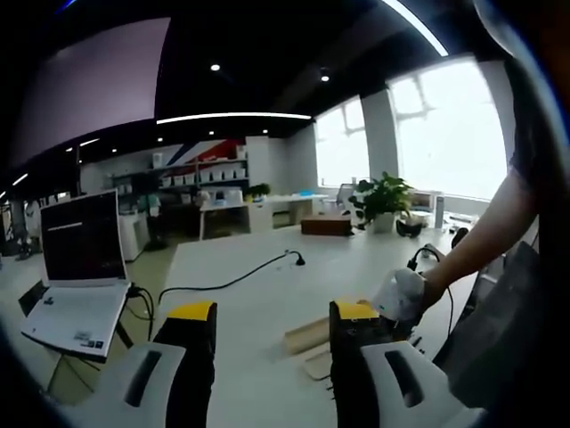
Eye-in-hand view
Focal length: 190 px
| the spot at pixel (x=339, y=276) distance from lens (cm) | 61.0 |
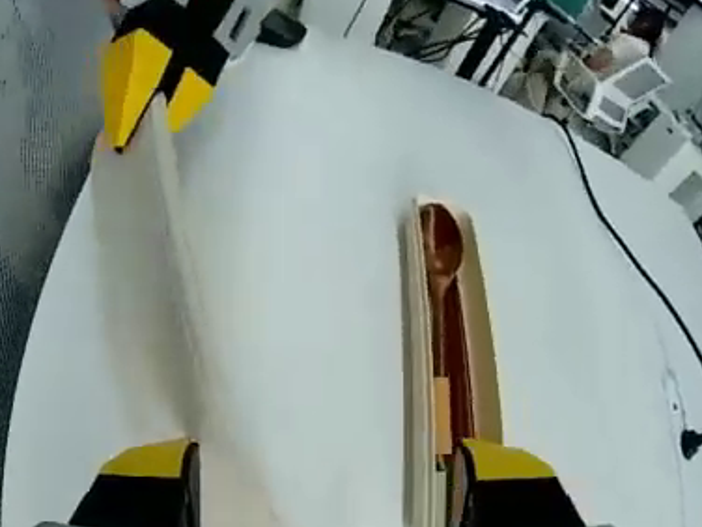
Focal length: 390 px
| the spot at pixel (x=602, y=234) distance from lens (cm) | 44.0 |
